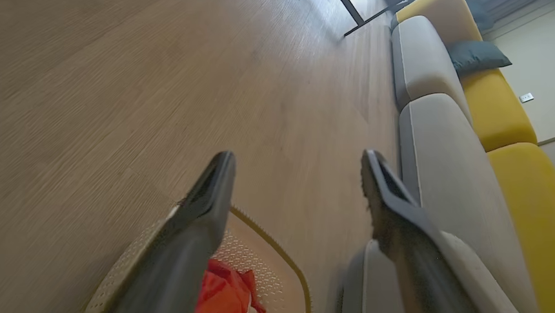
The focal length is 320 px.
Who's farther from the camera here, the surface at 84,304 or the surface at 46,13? the surface at 46,13
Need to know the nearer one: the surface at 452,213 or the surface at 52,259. the surface at 52,259
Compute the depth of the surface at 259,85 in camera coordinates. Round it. 0.92 meters
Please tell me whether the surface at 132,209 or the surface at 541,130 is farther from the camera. the surface at 541,130
